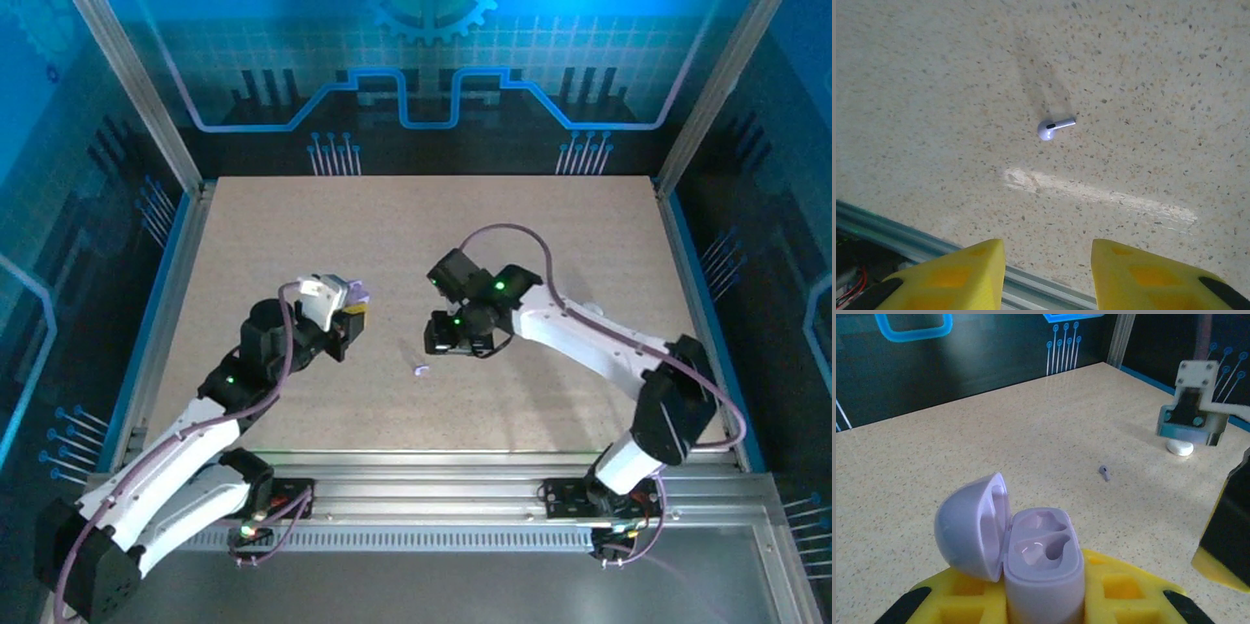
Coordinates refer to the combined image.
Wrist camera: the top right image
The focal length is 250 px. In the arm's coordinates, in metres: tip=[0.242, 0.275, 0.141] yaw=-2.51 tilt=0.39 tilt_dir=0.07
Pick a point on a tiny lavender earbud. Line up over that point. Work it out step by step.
Tiny lavender earbud: at (1054, 128)
Where the gripper would land: (1098, 161)
Gap right in the picture: about -0.036 m
Gap up in the picture: about 0.027 m
Picture right, in the arm's axes = (cos(yaw), sin(yaw)) = (cos(-2.51), sin(-2.51)) = (-0.807, -0.590)
Picture up, in the arm's axes = (-sin(yaw), cos(yaw)) = (0.590, -0.807)
Move = gap right * picture right + gap up * picture up = -0.036 * (-0.807, -0.590) + 0.027 * (0.590, -0.807) = (0.045, -0.001) m
Goal = tip + move = (0.242, 0.275) + (0.045, -0.001) = (0.287, 0.274) m
Distance to move = sqrt(0.045^2 + (-0.001)^2) = 0.045 m
Lined up already (within 0.02 m)? 0.045 >= 0.02, so no
